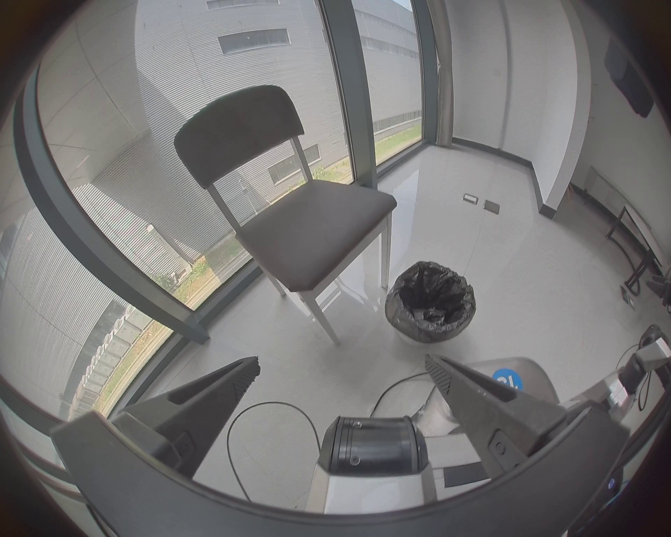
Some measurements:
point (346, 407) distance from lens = 21.2 inches
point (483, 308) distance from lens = 25.3 inches
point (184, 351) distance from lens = 29.6 inches
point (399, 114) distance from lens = 53.4 inches
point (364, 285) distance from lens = 32.9 inches
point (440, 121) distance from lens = 62.2 inches
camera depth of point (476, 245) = 33.3 inches
